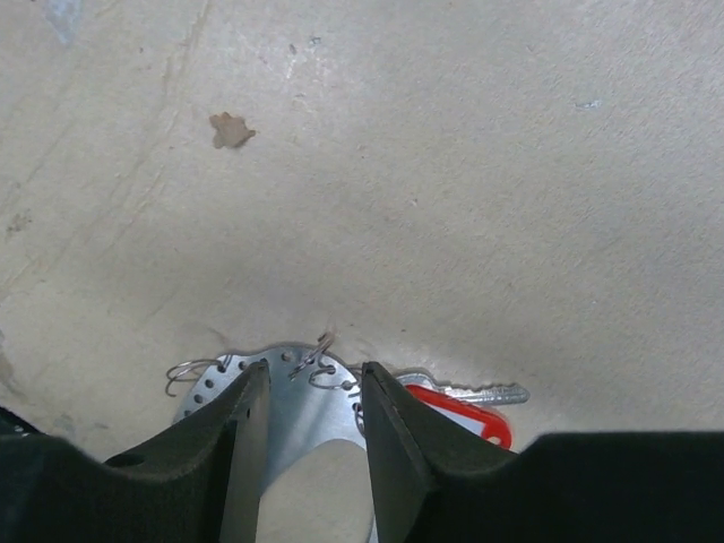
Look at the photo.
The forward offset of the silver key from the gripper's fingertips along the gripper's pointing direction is 2.0 centimeters.
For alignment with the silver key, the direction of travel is right.
